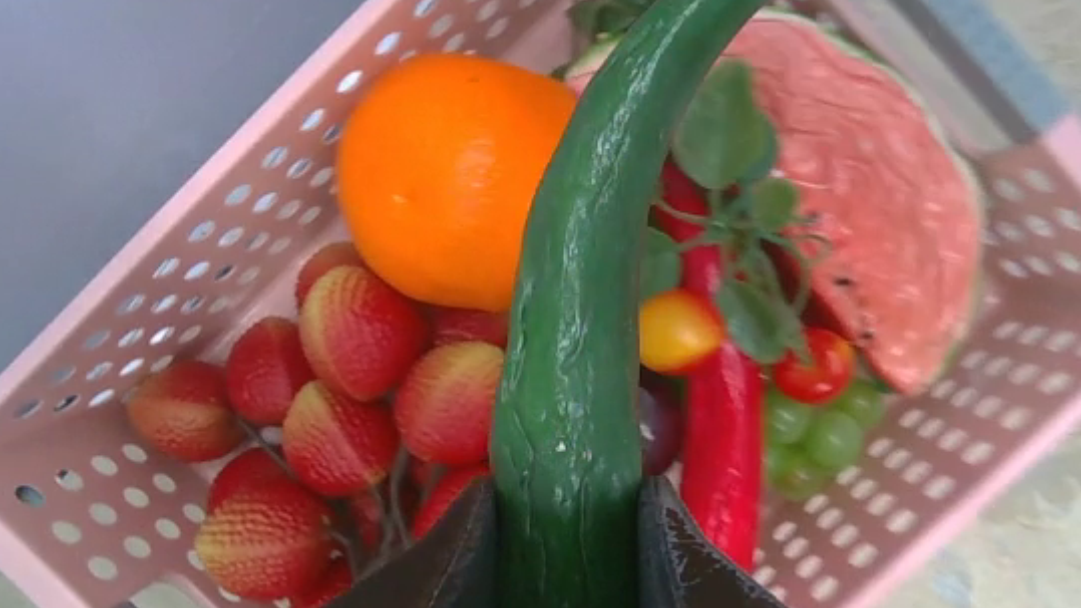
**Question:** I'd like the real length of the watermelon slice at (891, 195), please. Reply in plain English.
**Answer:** A ruler laid along the watermelon slice at (891, 195) would read about 4.4 inches.

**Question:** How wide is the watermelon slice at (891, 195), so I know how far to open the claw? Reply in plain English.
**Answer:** A grasp on the watermelon slice at (891, 195) requires a jaw opening of about 1.8 inches.

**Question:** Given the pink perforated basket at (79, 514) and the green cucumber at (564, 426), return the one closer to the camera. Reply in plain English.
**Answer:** Comparing the pink perforated basket at (79, 514) and the green cucumber at (564, 426), the smaller distance from the camera belongs to the green cucumber.

